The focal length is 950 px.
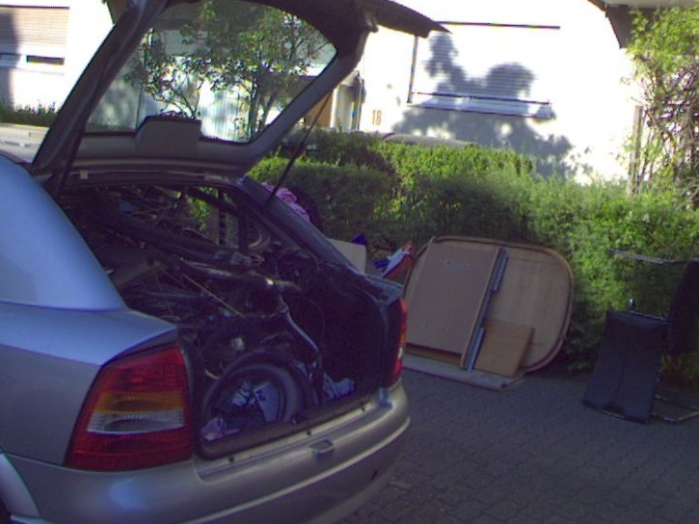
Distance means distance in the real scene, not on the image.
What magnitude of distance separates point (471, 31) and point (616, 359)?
995 centimetres

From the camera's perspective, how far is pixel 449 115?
15.1 meters

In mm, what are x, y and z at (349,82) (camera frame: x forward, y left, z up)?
(3449, -1, 636)

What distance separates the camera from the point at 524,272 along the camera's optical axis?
679 cm

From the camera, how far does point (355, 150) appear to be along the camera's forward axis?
966cm

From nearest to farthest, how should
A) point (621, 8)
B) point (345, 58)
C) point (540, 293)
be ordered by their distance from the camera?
point (345, 58) < point (540, 293) < point (621, 8)

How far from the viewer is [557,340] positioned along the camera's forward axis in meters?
6.49

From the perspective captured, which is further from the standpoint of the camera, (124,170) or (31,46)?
(31,46)

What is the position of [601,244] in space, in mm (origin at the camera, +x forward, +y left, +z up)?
(6397, -1688, 122)

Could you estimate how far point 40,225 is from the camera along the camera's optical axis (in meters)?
2.65

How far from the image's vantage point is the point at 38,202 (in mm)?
2716

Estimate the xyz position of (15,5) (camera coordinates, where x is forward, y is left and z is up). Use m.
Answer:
(20.30, 7.26, 5.38)

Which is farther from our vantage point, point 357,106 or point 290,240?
point 357,106

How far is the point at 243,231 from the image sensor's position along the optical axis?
3.16 m

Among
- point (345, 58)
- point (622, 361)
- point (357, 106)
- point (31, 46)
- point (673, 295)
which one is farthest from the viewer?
point (31, 46)

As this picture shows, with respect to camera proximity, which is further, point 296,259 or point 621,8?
point 621,8

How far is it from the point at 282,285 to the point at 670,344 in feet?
10.4

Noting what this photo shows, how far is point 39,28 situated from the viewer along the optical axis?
20.1 metres

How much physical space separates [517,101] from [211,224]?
12.0 m

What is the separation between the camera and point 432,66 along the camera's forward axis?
1535 centimetres

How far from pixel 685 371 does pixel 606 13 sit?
28.1 ft

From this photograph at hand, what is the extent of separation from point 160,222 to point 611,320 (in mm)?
3787

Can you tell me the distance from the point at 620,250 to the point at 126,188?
4.16 metres
